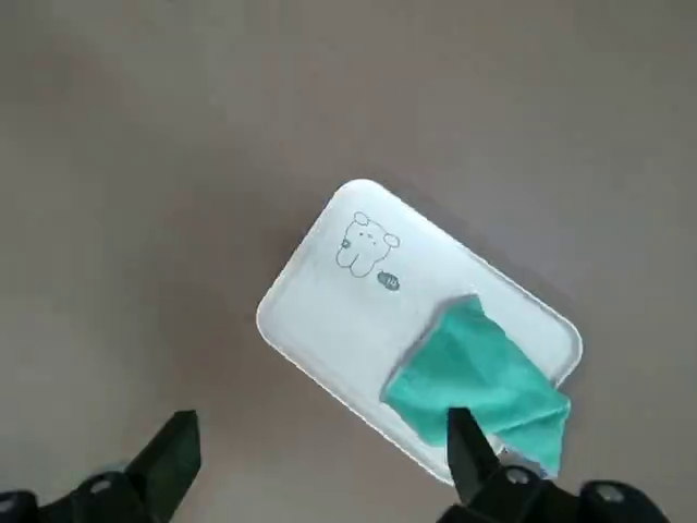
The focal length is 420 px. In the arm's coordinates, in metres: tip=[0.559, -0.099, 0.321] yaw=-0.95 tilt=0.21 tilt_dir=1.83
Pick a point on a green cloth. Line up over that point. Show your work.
Green cloth: at (468, 365)
Where the gripper would land: (399, 301)
Gap right in the image ≈ 0.071 m
Gap up in the image ≈ -0.058 m
Image right, in the arm's axes = (cos(yaw), sin(yaw)) = (cos(-0.95), sin(-0.95)) = (0.582, -0.813)
Image up, in the arm's axes = (-sin(yaw), cos(yaw)) = (0.813, 0.582)
Move = gap right · image right + gap up · image up = 0.071 · (0.582, -0.813) + (-0.058) · (0.813, 0.582) = (-0.006, -0.091) m
Goal = tip + move = (0.559, -0.099) + (-0.006, -0.091) = (0.553, -0.190) m
Length of the move = √((-0.006)² + (-0.091)²) = 0.091 m
Already lined up (within 0.02 m)? 0.091 ≥ 0.02, so no
